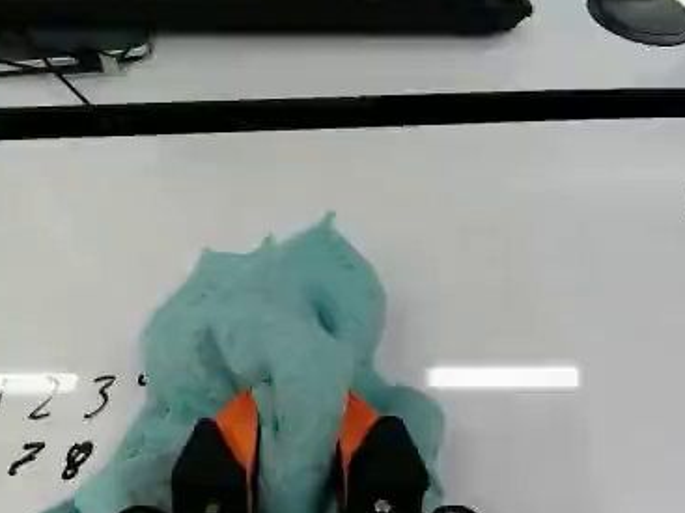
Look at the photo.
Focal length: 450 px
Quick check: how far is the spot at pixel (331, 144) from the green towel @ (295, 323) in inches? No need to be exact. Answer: ~7 inches
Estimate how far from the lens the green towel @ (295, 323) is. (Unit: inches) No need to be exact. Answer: About 6 inches.
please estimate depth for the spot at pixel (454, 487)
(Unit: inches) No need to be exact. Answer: Estimated at 8 inches.
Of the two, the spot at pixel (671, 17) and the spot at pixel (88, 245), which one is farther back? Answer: My answer is the spot at pixel (671, 17).
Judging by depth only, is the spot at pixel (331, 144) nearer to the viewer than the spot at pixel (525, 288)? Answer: Nope.
